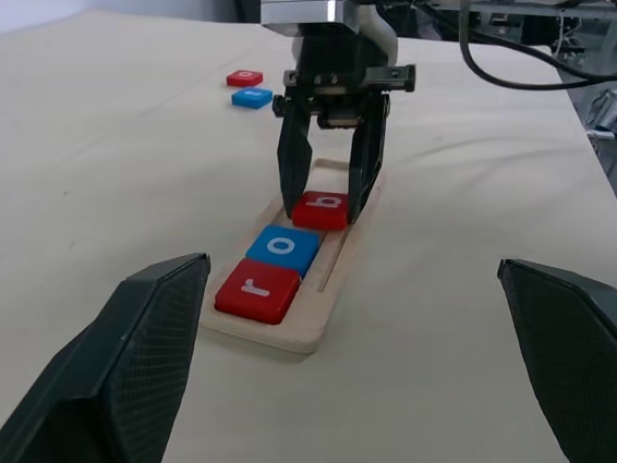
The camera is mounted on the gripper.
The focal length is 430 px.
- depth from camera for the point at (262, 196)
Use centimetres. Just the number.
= 27.5
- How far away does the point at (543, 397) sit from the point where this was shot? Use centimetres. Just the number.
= 8.0
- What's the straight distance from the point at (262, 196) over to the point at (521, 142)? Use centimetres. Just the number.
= 23.3
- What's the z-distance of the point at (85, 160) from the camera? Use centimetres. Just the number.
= 32.4
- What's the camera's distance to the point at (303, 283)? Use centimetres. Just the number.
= 20.4
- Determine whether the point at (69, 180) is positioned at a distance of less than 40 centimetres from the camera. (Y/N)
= Y
